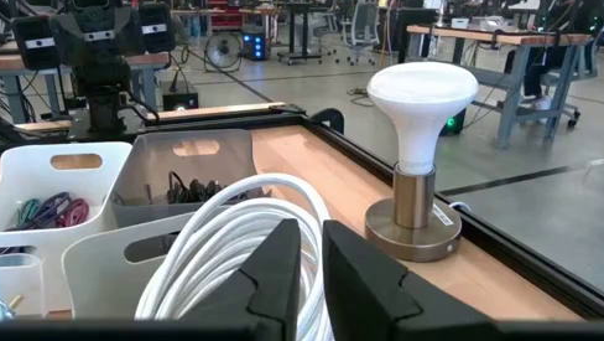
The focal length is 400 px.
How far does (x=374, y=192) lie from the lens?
1.773 feet

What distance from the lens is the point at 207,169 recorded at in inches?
19.92

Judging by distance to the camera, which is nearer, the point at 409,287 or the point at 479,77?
the point at 409,287

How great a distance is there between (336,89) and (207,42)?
5.735 feet

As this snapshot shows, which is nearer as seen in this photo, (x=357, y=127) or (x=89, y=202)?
(x=89, y=202)

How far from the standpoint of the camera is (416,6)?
4196mm

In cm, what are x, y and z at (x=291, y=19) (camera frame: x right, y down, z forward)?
(-14.5, -196.8, 524.0)

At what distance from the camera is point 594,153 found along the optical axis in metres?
3.179

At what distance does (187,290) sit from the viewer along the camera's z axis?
26.2cm

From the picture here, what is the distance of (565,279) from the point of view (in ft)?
1.181

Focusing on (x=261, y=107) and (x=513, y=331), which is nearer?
(x=513, y=331)

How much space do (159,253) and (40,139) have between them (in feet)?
1.525

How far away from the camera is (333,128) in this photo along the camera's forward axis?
30.68 inches

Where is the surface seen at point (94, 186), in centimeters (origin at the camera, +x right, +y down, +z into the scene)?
(-24.6, 1.9, 46.1)

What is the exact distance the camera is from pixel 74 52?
1.552ft

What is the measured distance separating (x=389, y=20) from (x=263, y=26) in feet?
5.720

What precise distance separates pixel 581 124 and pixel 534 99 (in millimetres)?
771
